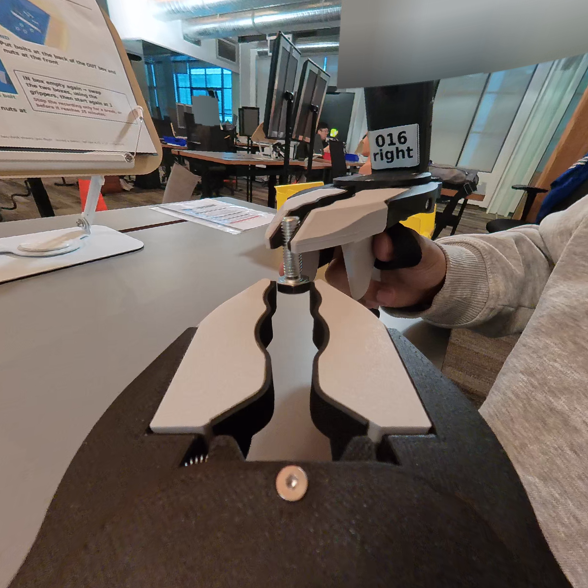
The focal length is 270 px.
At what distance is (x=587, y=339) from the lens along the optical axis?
169 millimetres

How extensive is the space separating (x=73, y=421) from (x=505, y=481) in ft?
0.799

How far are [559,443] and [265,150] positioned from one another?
412.6 centimetres

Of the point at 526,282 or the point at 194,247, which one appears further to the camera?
the point at 194,247

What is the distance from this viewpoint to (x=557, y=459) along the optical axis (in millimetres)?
149

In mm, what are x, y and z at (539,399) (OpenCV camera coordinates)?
(161, 69, 171)

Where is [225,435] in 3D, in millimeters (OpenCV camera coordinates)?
(-17, 35, 65)

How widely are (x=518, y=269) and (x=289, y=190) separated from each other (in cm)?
39.3

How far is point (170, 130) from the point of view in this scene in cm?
475.7

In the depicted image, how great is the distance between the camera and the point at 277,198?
1.752 feet

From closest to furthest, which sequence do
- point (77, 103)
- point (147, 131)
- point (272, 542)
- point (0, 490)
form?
point (272, 542) < point (0, 490) < point (77, 103) < point (147, 131)

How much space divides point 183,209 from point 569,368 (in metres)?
0.775

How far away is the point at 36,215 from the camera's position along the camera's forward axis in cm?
274.3

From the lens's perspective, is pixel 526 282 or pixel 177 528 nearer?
pixel 177 528

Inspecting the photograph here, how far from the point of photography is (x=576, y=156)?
1946mm

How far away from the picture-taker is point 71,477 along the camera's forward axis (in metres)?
0.054

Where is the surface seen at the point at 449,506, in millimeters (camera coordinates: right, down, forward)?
(27, 37, 46)

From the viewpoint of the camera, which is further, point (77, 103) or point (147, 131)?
point (147, 131)

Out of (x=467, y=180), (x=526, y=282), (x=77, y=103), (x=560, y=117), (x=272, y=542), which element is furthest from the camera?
(x=560, y=117)

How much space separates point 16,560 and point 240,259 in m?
0.392

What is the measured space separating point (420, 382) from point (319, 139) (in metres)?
4.630

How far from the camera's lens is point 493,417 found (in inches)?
7.18

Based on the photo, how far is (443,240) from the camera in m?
0.271
